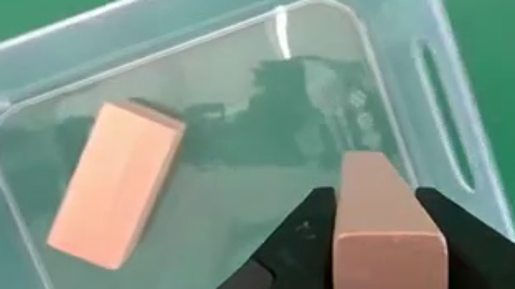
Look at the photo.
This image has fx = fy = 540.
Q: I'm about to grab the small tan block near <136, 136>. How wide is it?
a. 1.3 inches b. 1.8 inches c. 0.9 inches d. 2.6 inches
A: a
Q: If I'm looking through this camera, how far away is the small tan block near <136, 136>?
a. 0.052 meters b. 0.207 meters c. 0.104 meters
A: b
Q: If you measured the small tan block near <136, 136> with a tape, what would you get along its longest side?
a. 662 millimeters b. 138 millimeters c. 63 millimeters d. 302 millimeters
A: c
